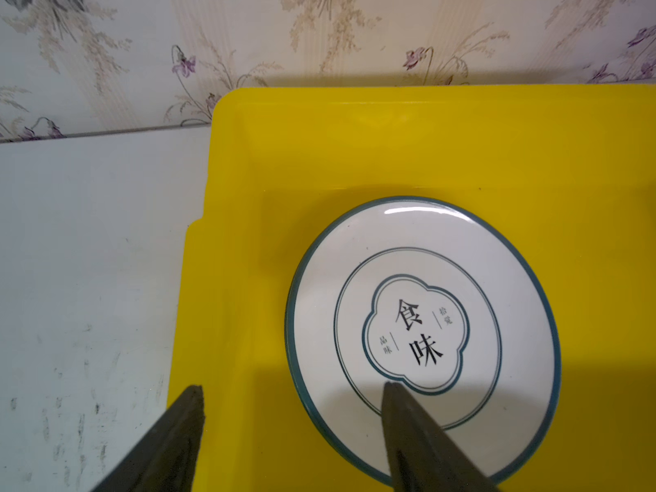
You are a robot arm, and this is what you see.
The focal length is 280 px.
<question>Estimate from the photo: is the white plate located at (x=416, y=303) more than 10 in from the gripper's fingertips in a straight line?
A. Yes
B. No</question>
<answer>B</answer>
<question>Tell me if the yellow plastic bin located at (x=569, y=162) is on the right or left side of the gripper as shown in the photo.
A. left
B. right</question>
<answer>B</answer>
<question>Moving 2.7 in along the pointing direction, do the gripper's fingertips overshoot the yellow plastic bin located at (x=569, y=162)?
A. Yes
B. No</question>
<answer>B</answer>
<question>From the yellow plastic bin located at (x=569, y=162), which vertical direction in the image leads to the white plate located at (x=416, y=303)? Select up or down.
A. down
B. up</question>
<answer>A</answer>
